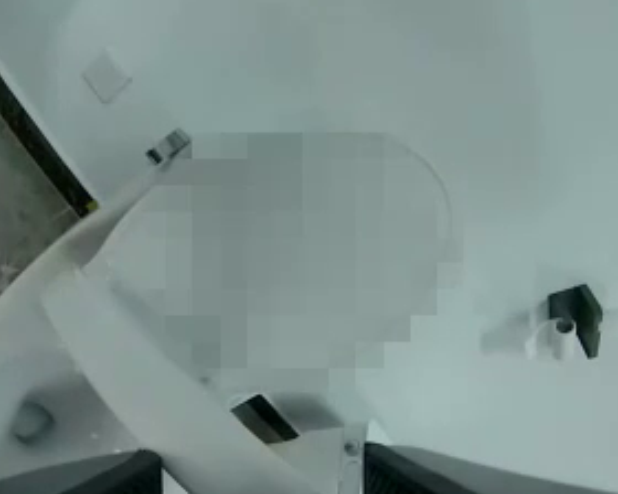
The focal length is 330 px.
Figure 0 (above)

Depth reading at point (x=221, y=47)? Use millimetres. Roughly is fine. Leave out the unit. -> 557
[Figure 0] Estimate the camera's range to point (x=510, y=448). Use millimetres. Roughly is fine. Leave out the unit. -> 1068
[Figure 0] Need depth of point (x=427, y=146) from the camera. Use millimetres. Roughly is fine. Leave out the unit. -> 606
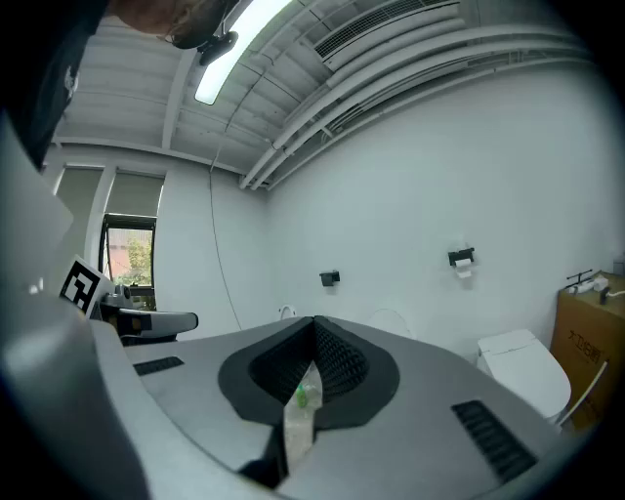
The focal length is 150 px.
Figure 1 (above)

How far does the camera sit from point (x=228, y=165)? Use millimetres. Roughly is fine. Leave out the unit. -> 1794
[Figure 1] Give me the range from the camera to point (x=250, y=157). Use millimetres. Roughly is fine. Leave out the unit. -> 1940
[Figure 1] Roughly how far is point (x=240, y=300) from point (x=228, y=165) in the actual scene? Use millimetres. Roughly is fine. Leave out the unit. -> 1898
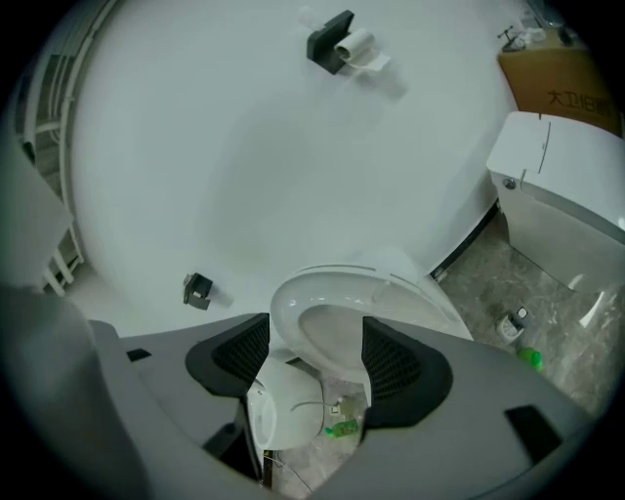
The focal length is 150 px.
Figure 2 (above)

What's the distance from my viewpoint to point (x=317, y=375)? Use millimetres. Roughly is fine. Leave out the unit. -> 1007
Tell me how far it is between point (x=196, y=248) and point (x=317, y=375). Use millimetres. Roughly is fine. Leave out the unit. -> 1292
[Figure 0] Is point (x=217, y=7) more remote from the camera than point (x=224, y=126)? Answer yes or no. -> No
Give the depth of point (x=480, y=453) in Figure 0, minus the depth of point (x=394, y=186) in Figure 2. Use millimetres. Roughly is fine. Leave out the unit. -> 654
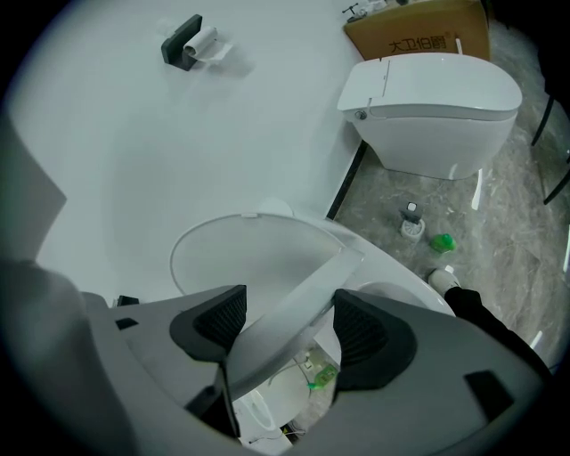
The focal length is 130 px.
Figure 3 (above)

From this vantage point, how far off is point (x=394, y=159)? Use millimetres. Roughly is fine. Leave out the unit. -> 538
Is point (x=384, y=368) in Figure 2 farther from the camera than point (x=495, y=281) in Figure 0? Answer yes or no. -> No
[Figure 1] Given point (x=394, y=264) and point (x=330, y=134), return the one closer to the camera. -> point (x=394, y=264)
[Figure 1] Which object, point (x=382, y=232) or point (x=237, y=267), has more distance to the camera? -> point (x=237, y=267)
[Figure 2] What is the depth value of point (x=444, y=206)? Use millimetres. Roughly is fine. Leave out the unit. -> 492
